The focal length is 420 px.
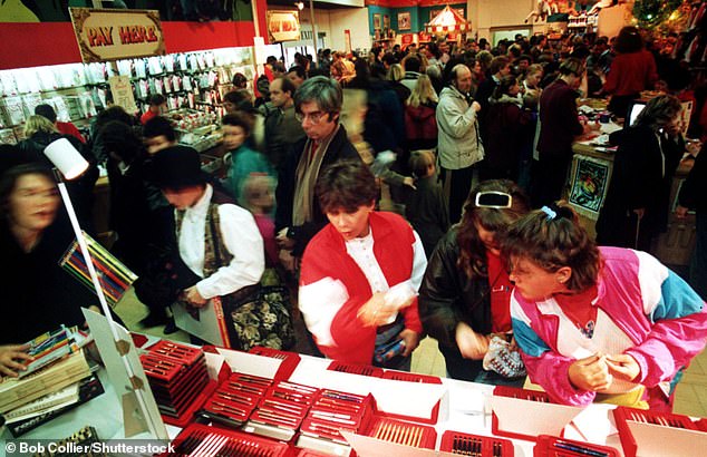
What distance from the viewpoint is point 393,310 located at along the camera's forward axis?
78.0 inches

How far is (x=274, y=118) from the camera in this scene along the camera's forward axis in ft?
10.1

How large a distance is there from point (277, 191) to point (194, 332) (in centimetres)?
100

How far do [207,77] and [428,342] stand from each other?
5964 mm

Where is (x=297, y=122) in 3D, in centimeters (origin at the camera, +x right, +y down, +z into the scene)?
(-39, -73, 285)

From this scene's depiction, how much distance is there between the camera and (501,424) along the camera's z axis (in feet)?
4.46

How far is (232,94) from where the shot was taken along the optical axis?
3627 millimetres

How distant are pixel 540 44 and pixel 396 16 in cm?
1200

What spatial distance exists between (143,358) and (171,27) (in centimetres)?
463

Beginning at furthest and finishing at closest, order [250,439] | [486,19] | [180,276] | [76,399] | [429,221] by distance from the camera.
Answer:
[486,19] > [429,221] > [180,276] > [76,399] > [250,439]

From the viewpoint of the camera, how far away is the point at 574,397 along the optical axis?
1.38 meters

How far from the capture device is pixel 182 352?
1.68 meters

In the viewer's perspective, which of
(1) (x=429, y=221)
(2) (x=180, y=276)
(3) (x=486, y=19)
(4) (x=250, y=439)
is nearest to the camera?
(4) (x=250, y=439)

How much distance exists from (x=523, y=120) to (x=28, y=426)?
4.94 meters

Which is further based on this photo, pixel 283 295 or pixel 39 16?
pixel 39 16

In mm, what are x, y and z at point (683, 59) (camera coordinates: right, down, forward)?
(4787, -2454, 6039)

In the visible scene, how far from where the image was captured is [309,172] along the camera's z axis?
2.35 m

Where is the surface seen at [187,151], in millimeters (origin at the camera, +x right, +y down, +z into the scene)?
(-892, -417, 2238)

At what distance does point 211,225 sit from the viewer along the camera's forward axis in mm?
2164

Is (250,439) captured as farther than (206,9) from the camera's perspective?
No

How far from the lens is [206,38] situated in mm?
5695

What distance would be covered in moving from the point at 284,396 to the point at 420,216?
5.42 ft

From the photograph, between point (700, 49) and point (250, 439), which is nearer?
point (250, 439)
